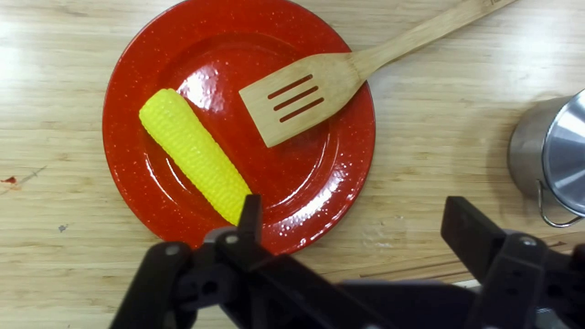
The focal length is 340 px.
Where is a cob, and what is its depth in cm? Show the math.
Position in the image: (197, 156)
Edge pixels: (182, 171), (215, 142)
Span in pixels = √((215 − 182)² + (171 − 142)²) = 44 px
Physical span ≈ 4.0 cm
Depth = focal length × physical span / span in pixels = 340 × 4.0 / 44 = 30.9 cm
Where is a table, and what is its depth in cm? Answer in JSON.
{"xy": [412, 182], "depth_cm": 34.8}
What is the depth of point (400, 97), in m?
0.339
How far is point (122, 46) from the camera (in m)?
0.320
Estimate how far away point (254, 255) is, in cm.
10.6
